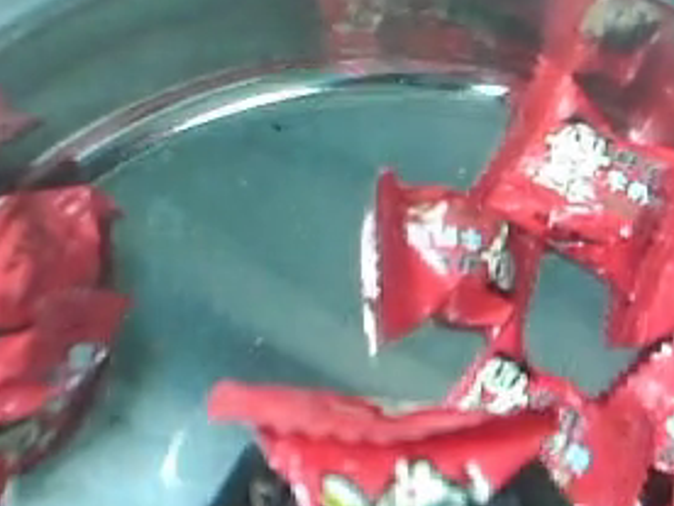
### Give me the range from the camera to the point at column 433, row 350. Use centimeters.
22.5 cm.

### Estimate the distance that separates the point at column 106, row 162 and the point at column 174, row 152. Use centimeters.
1.3 cm.

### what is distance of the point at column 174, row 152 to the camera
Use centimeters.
22.7 cm.

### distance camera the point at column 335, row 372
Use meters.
0.224 m.

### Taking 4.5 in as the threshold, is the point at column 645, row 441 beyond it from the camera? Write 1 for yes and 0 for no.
1

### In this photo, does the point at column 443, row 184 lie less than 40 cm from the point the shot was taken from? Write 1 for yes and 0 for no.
1

